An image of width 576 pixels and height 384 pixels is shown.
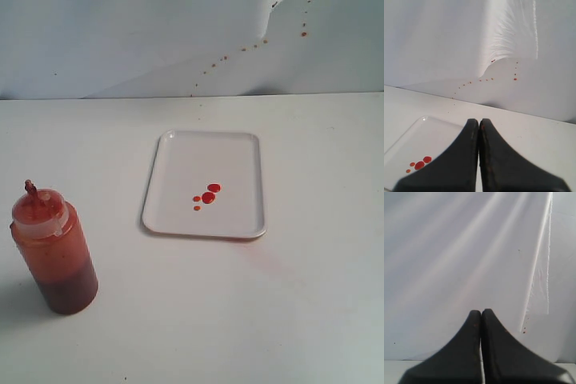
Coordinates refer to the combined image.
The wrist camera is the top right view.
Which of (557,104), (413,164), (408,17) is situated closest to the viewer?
(413,164)

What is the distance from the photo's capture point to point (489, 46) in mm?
582

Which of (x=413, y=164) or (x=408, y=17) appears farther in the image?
(x=408, y=17)

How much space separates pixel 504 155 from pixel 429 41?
2.155ft

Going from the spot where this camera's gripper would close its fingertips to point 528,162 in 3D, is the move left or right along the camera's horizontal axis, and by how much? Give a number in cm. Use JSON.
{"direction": "right", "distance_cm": 1.8}

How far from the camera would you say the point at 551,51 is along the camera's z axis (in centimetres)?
61.5

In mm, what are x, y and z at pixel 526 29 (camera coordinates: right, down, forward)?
(136, -197, 577)

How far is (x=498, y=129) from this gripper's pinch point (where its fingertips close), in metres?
0.573

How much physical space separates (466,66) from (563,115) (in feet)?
1.321

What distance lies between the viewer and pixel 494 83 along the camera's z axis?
28.73 inches

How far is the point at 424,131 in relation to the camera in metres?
0.642

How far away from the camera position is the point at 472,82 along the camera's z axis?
746mm

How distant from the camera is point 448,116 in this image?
71.8cm

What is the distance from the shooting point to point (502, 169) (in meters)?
0.065

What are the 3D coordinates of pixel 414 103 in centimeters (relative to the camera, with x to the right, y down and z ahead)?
(-25.5, 2.9, 76.3)

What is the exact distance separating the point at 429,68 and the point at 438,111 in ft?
0.536

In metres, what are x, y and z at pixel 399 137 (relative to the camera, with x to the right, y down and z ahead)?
(-0.248, 0.126, 0.611)

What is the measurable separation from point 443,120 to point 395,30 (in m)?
0.354

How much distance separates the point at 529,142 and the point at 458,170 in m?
0.623

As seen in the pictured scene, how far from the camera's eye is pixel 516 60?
0.660 meters

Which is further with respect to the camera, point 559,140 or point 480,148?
point 559,140

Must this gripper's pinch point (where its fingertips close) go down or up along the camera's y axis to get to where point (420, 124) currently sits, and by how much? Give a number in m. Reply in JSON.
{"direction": "down", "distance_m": 0.066}

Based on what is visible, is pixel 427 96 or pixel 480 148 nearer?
pixel 480 148

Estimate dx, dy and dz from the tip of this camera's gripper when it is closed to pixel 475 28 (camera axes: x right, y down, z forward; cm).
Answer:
(-1.1, -22.6, 44.6)

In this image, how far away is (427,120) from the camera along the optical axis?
68.7 cm

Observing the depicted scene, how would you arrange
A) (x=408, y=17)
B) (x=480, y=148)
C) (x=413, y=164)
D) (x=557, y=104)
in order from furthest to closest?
(x=557, y=104), (x=408, y=17), (x=413, y=164), (x=480, y=148)

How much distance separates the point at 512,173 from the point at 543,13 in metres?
0.582
